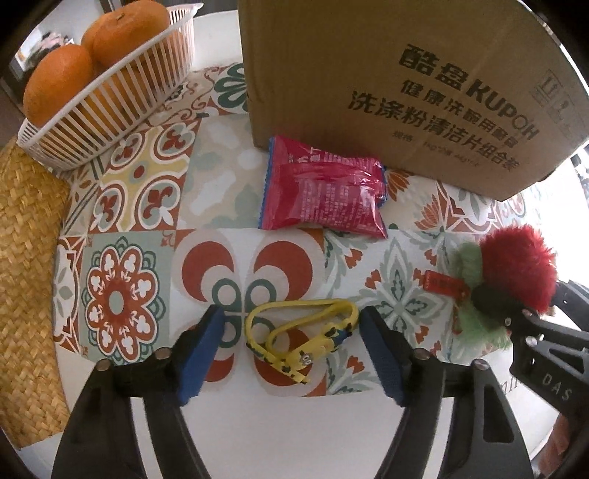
What's the depth of the spot at (x=254, y=439) in this frame, in cm? Format: JSON -> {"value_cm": 10.1}
What's the depth of the spot at (x=438, y=163) in this frame, in cm? Format: JSON -> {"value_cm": 12.3}
What's the depth of the spot at (x=349, y=322) in this frame, in cm? Format: JSON -> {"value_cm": 10.2}
